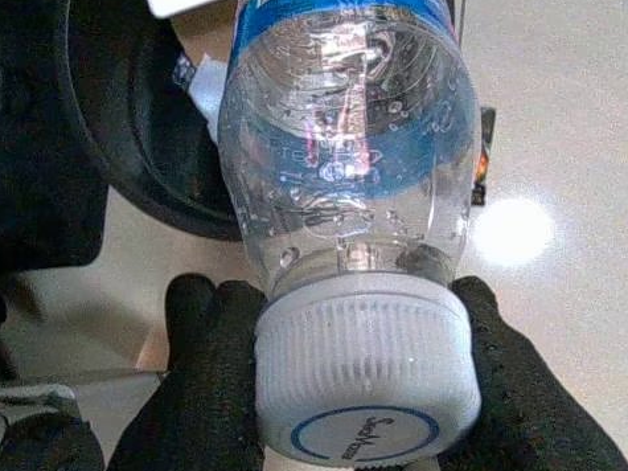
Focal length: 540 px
Q1. Distance of point (405, 334) from the lens, in cm? Number only.
A1. 6.5

Q2. Tell me how much more distant point (243, 99) is than point (312, 461). [cm] Number only.
A2. 2.9

Q3. Depth of point (118, 467) from the viewer, in cm? Number only.
A3. 6.0

Q4. Depth to point (296, 163), please. [cm] Number only.
A4. 9.7

Q5. I need to know if point (352, 233) is closer than 20 cm to the camera.
A5. Yep.

